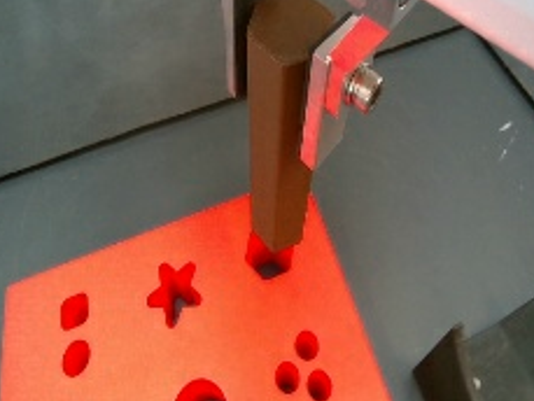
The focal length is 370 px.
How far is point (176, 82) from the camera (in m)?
0.38
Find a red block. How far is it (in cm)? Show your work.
Location: (96, 357)
Edge pixels: (5, 338), (367, 338)
Apparent size = 367 - 5 = 362 px
Real size ≈ 24.1 cm
Depth = focal length * real size / apparent size = 370 * 24.1 / 362 = 24.6 cm
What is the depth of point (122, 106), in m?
0.37
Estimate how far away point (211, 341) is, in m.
0.24
